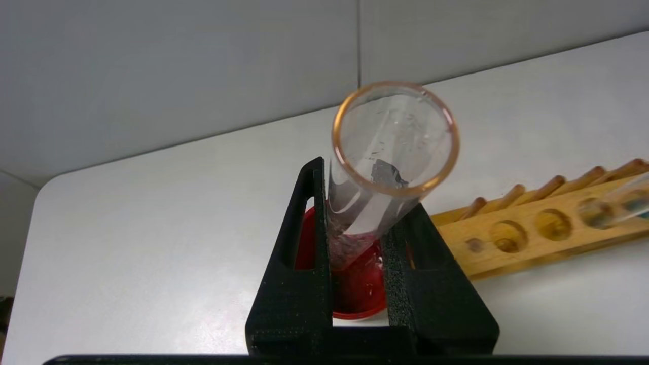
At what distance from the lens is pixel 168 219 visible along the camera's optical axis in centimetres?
34.3

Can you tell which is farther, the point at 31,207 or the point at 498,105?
the point at 31,207

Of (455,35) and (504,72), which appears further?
(504,72)

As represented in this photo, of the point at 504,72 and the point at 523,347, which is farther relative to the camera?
the point at 504,72

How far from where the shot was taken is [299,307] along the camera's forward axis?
0.236 ft

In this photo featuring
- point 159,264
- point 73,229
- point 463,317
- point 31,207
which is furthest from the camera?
point 31,207

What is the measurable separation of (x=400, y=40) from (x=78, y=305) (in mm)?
404

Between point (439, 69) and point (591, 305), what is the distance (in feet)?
0.861

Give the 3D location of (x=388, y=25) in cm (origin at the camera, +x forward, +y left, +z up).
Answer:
(29.5, -6.1, 14.0)

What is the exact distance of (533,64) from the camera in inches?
14.66

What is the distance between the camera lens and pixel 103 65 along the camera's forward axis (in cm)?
27.3

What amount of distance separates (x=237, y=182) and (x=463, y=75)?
0.287 metres

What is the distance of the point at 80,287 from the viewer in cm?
32.2

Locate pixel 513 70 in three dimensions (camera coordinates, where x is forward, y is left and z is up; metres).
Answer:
(0.371, -0.220, 0.125)

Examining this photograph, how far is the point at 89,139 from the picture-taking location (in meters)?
0.347

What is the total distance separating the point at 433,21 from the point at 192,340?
36.3cm

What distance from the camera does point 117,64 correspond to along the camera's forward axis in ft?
0.900

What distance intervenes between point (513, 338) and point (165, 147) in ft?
1.304

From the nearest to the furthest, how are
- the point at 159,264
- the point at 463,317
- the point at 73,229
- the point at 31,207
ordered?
the point at 463,317
the point at 159,264
the point at 73,229
the point at 31,207

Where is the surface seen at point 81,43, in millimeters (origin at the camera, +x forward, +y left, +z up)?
(253, 187, 106)

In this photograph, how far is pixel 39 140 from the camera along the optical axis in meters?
0.334

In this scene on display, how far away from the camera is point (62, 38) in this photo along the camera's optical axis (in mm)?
246

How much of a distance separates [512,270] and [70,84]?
16.44 inches
